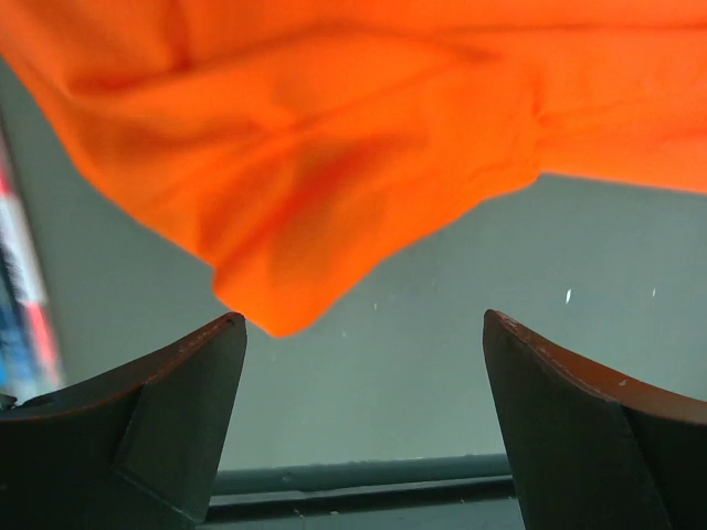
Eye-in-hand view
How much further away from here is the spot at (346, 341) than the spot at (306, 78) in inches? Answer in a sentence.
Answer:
The additional distance from the camera to the spot at (346, 341), beyond the spot at (306, 78), is 2.4 inches.
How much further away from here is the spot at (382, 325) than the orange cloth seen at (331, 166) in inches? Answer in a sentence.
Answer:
The additional distance from the camera to the spot at (382, 325), beyond the orange cloth seen at (331, 166), is 1.9 inches.
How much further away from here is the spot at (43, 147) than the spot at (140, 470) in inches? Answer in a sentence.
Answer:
The additional distance from the camera to the spot at (43, 147), beyond the spot at (140, 470), is 3.8 inches.
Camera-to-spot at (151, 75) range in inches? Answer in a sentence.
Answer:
Relative to the camera, the spot at (151, 75) sits at a depth of 6.6 inches.
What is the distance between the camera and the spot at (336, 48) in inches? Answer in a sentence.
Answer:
Along the camera's viewing axis, the spot at (336, 48) is 7.0 inches out.
